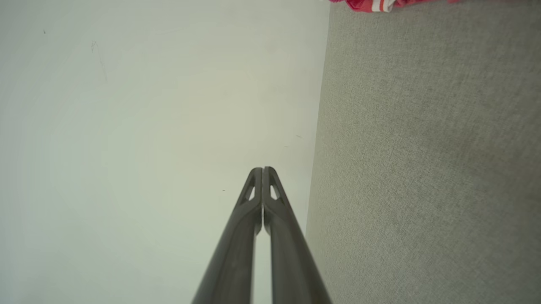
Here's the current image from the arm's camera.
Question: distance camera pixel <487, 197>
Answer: 11.4 centimetres.

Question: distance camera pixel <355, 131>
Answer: 25.7 centimetres.

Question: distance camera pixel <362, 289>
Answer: 25.2 centimetres.

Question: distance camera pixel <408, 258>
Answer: 17.5 centimetres.

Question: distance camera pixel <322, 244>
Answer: 40.2 centimetres.

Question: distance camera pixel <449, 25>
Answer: 12.8 centimetres.

